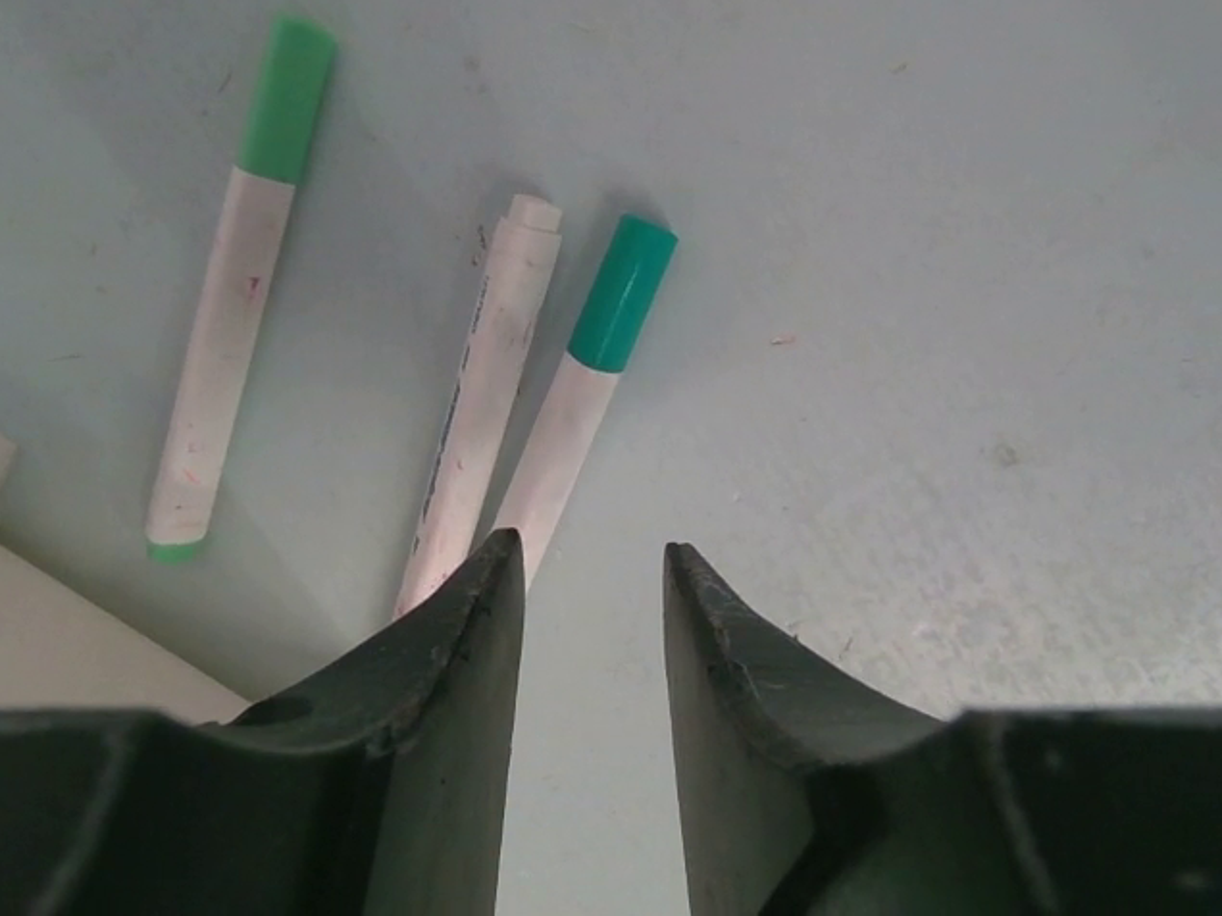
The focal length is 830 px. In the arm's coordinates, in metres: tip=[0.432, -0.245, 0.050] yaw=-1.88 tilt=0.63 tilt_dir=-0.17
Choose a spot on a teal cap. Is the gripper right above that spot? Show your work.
Teal cap: at (641, 243)
Where the gripper would land: (607, 494)
Gap right in the image ≈ 0.008 m
Gap up in the image ≈ 0.054 m
Image right, in the arm's axes = (cos(yaw), sin(yaw)) = (cos(-1.88), sin(-1.88)) = (-0.304, -0.953)
Image up, in the arm's axes = (-sin(yaw), cos(yaw)) = (0.953, -0.304)
Move = gap right × image right + gap up × image up = 0.008 × (-0.304, -0.953) + 0.054 × (0.953, -0.304) = (0.049, -0.024) m
Target = tip + move = (0.432, -0.245) + (0.049, -0.024) = (0.481, -0.269) m
Distance to move = √(0.049² + (-0.024)²) = 0.055 m
Lined up (within 0.02 m)? 0.055 ≥ 0.02, so no
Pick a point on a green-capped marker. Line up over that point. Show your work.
Green-capped marker: at (266, 174)
Where the gripper would land: (607, 494)
Gap right in the image ≈ -0.067 m
Gap up in the image ≈ 0.068 m
Image right, in the arm's axes = (cos(yaw), sin(yaw)) = (cos(-1.88), sin(-1.88)) = (-0.304, -0.953)
Image up, in the arm's axes = (-sin(yaw), cos(yaw)) = (0.953, -0.304)
Move = gap right × image right + gap up × image up = -0.067 × (-0.304, -0.953) + 0.068 × (0.953, -0.304) = (0.085, 0.043) m
Target = tip + move = (0.432, -0.245) + (0.085, 0.043) = (0.517, -0.202) m
Distance to move = √(0.085² + 0.043²) = 0.095 m
Already lined up (within 0.02 m)? 0.095 ≥ 0.02, so no
